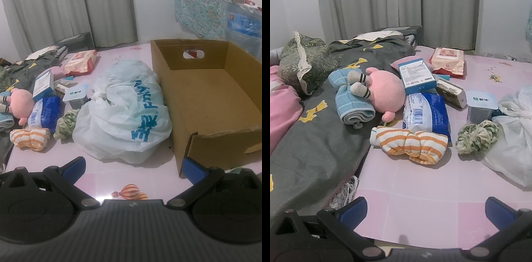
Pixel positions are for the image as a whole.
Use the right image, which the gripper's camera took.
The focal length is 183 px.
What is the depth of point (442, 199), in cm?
27.0
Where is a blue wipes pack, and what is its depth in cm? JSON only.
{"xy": [427, 113], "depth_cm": 33.0}
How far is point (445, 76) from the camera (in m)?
0.478
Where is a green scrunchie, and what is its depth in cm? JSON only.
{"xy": [476, 138], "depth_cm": 28.5}
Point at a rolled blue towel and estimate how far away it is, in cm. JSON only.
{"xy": [351, 103], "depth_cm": 29.6}
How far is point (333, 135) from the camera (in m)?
0.287
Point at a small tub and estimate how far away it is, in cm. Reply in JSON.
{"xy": [481, 106], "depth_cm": 33.0}
